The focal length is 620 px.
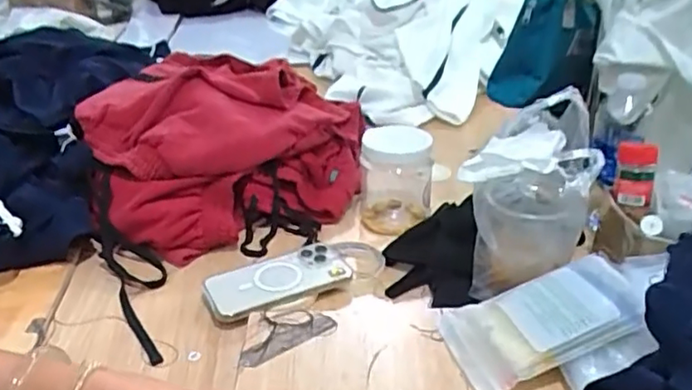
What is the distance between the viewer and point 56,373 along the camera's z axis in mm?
368

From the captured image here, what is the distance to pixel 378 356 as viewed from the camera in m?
0.567

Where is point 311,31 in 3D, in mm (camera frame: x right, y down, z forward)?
(-81, -383, 1455)

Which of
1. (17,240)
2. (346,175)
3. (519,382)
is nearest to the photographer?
(519,382)

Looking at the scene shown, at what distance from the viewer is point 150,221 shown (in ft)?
2.467

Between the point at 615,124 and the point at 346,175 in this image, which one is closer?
the point at 615,124

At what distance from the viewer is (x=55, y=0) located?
5.328ft

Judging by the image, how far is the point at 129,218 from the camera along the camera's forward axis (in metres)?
0.743

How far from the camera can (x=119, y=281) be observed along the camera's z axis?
0.734 meters

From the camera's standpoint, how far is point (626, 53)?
76.8 centimetres

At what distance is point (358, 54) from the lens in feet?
4.305

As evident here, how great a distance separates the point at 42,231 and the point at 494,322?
54.0cm

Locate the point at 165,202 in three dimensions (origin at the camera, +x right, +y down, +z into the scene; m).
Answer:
(-0.220, 0.010, 0.757)

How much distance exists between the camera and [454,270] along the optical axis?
72.4cm

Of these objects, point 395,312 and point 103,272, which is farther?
point 103,272

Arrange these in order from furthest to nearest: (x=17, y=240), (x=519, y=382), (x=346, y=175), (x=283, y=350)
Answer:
(x=346, y=175), (x=17, y=240), (x=283, y=350), (x=519, y=382)

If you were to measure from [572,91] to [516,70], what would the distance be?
27.1cm

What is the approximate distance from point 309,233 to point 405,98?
430 millimetres

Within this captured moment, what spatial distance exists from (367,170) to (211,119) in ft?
0.743

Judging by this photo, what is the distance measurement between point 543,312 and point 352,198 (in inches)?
15.26

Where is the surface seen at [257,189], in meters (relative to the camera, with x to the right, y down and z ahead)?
(-0.117, -0.007, 0.818)

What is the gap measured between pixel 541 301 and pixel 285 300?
0.267 metres
